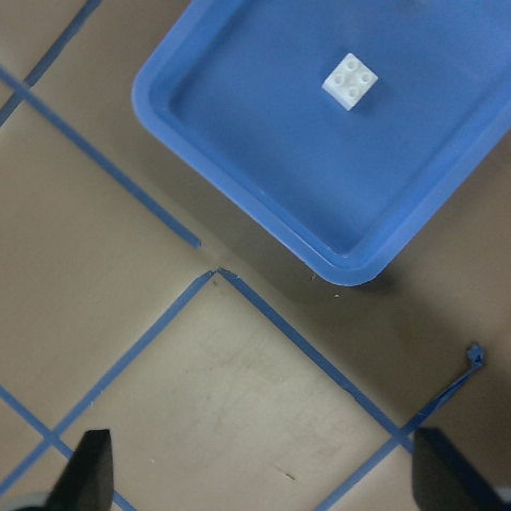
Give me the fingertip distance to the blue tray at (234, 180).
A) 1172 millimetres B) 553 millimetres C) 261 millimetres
C
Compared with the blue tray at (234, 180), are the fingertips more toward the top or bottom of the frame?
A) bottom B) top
A
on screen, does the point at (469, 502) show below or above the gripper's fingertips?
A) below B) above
A
